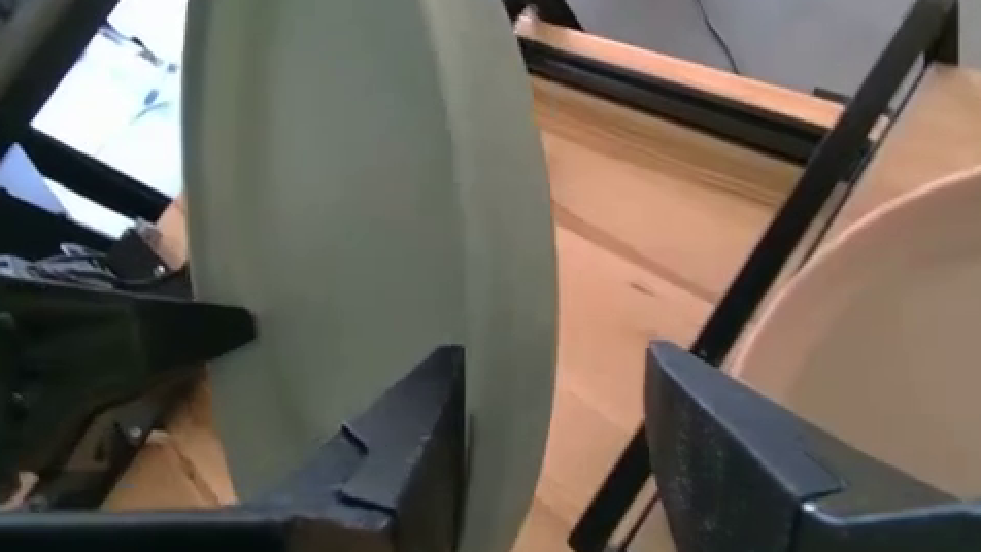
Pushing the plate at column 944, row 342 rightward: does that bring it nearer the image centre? No.
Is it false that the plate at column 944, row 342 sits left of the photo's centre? Yes.
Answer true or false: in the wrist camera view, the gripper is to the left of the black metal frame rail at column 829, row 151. True.
